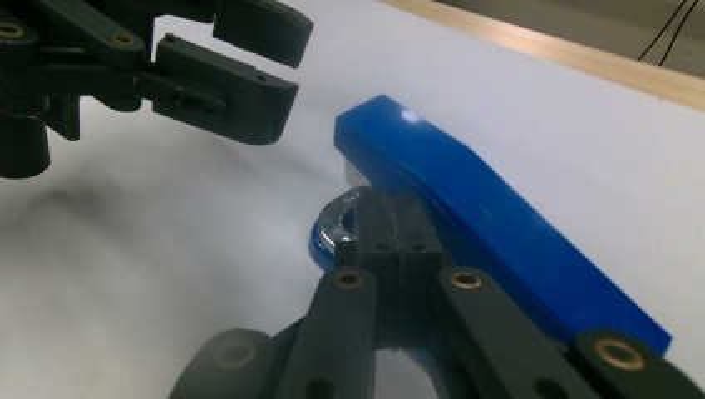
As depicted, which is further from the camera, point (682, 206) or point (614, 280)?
point (682, 206)

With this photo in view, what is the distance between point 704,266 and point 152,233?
23.2cm

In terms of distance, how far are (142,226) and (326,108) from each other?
0.126 m

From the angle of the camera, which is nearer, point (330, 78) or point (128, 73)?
point (128, 73)

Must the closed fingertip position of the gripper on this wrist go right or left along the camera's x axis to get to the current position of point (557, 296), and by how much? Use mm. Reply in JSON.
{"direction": "right", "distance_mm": 43}

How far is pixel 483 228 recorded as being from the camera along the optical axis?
9.8 cm

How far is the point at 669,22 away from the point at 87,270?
1.371 m

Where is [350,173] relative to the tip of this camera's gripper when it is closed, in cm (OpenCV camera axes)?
(-1.0, -1.6, 2.1)

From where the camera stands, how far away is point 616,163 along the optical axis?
0.610 feet

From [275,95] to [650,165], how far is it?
0.192m

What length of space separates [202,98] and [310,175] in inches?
3.52

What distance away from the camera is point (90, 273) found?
5.93 inches

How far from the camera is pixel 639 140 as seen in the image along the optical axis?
0.652ft

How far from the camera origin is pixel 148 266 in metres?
0.152

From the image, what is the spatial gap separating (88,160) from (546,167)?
25.1 centimetres

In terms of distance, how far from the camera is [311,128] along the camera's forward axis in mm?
218

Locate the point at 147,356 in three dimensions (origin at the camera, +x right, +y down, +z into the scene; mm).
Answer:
(-72, 55, 126)

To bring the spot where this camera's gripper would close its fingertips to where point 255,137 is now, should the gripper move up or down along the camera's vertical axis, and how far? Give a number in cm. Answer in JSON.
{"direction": "up", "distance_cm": 2.6}

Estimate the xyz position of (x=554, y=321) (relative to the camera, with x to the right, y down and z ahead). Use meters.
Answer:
(0.050, 0.030, 0.089)

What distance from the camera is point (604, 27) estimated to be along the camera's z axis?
1.091 meters

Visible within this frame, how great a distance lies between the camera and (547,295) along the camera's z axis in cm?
9.1

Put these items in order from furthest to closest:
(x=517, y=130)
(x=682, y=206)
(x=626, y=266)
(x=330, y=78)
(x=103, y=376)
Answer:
(x=330, y=78) → (x=517, y=130) → (x=682, y=206) → (x=626, y=266) → (x=103, y=376)

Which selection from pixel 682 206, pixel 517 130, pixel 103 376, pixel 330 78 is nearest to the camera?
pixel 103 376

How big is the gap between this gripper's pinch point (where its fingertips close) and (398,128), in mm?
30

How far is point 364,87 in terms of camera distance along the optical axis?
250 mm

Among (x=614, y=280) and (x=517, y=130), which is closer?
(x=614, y=280)

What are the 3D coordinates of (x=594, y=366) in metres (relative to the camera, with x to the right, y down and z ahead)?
(0.028, 0.019, 0.041)
